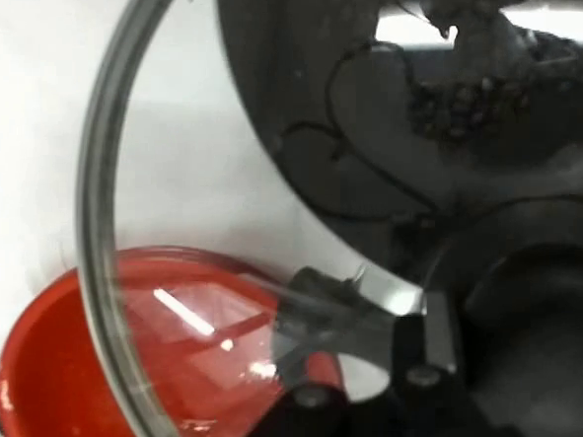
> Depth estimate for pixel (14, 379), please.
36.6 cm
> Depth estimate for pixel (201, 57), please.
37.0 cm
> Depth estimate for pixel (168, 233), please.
40.5 cm
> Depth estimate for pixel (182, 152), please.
38.8 cm
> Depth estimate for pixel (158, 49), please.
37.1 cm
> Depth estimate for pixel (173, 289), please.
34.0 cm
